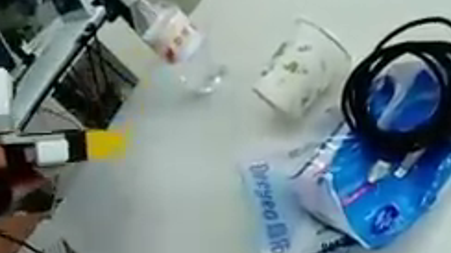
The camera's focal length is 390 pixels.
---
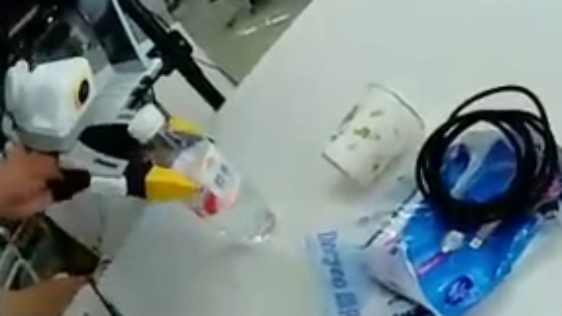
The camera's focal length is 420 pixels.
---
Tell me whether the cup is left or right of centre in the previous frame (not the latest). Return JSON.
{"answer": "right"}
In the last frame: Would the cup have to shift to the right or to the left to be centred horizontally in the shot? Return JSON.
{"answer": "left"}
